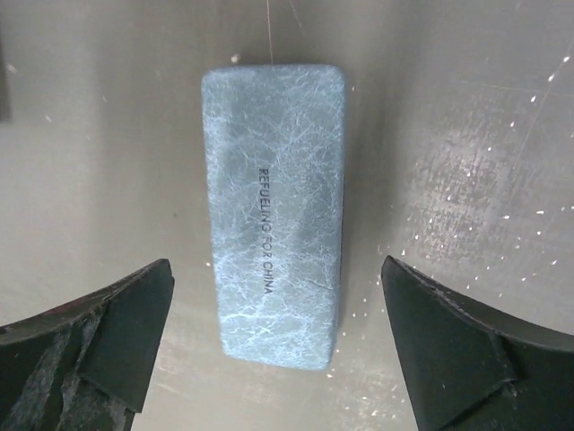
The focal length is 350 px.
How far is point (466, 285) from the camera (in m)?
0.200
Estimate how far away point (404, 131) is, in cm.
18.0
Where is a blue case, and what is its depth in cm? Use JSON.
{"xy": [273, 118], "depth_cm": 15.7}
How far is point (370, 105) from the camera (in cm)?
18.0
